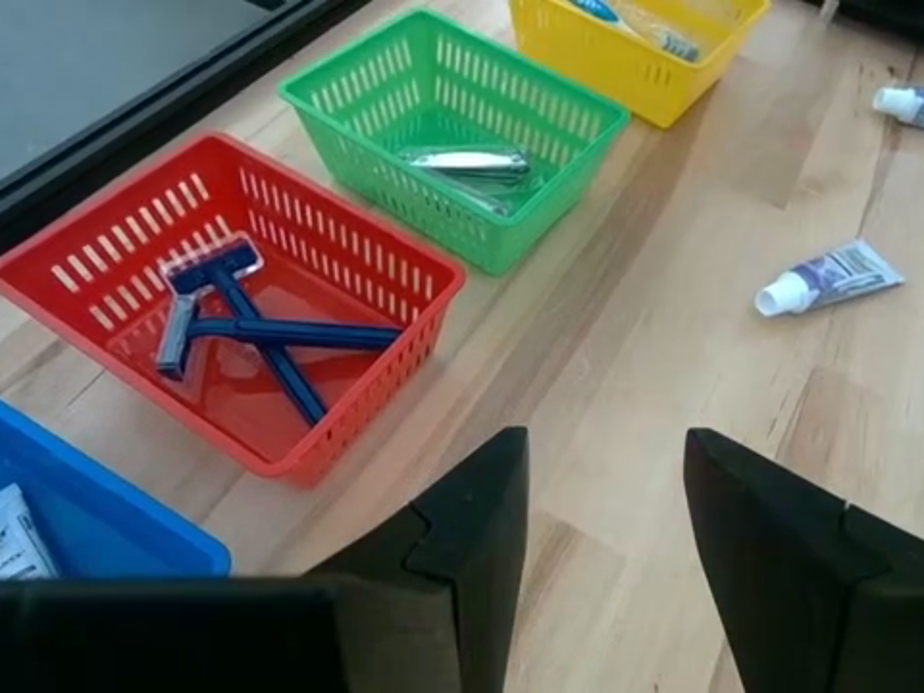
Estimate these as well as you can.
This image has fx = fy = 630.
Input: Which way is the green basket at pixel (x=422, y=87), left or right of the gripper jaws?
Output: Left.
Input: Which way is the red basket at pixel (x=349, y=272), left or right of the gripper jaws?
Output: Left.
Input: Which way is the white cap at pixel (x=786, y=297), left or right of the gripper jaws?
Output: Right.
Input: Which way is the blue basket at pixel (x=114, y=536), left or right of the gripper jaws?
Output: Left.
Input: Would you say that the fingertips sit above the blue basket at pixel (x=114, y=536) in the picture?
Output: Yes.
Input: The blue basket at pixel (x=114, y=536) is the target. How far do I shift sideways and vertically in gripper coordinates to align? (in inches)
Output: Left by 7.1in, then down by 3.7in.
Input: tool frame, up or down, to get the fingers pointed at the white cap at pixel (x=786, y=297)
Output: Down.
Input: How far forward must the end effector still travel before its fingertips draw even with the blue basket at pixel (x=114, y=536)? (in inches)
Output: 4.1in.
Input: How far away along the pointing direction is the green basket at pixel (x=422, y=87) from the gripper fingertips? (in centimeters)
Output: 32.7cm.
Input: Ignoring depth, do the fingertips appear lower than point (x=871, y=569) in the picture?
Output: No.
